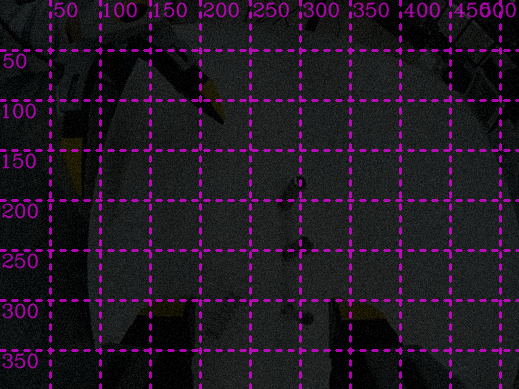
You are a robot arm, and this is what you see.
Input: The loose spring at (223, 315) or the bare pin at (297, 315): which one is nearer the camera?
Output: the bare pin
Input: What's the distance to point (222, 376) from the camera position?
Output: approximately 0.167 m
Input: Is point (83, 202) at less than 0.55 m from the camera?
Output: yes
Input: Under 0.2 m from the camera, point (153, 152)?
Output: no
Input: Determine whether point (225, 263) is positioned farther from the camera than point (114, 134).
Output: no
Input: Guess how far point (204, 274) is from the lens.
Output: approximately 0.209 m
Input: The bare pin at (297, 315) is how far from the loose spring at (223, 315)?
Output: approximately 0.077 m
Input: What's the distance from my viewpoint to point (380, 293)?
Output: approximately 0.227 m
